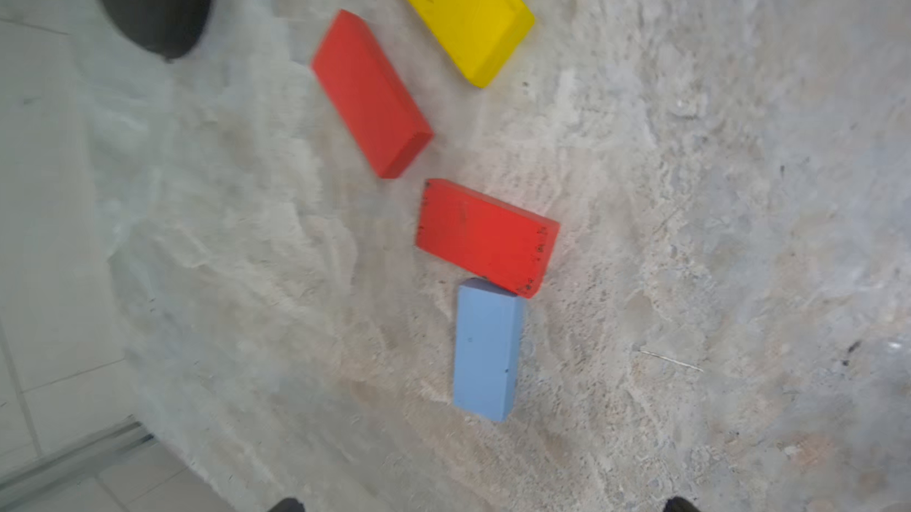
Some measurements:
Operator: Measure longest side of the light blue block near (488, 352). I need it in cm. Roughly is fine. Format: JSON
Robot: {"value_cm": 6}
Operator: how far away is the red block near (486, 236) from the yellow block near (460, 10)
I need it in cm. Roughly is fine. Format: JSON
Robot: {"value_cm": 8}
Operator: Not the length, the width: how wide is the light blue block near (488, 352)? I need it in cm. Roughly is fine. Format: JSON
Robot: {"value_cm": 3}
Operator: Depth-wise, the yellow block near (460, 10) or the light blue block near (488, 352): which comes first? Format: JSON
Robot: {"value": "yellow block"}
